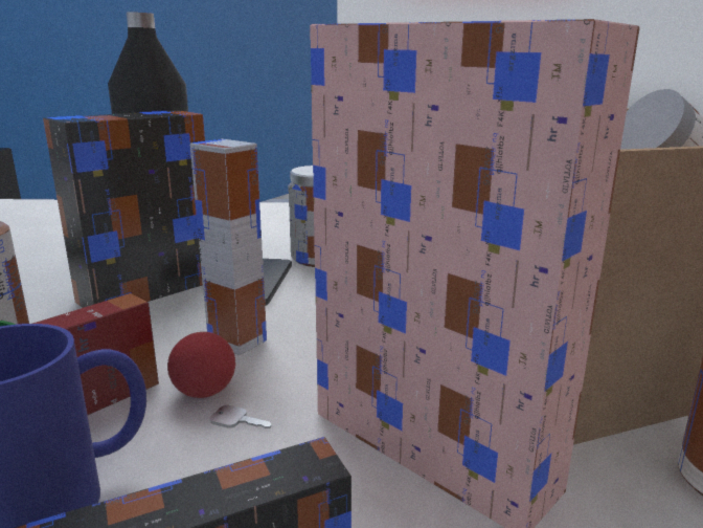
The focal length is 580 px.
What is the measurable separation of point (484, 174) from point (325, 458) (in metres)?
0.194

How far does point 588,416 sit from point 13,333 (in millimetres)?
395

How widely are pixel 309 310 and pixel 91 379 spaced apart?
9.79 inches

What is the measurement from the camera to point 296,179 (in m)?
0.757

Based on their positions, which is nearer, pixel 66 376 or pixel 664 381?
pixel 66 376

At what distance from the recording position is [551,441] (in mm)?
336

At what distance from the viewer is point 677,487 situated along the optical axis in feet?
1.253

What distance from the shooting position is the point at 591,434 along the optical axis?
0.429m

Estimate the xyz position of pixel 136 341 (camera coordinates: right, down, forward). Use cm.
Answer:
(-17.5, 6.3, 48.6)

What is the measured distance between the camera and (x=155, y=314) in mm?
646

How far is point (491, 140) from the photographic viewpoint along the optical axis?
294mm

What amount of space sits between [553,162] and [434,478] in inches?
8.95

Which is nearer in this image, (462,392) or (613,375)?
(462,392)

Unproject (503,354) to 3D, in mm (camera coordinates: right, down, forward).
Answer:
(86, 51, 321)

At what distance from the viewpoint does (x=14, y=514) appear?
333 mm

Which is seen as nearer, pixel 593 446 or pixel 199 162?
pixel 593 446

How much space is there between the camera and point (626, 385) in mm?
423
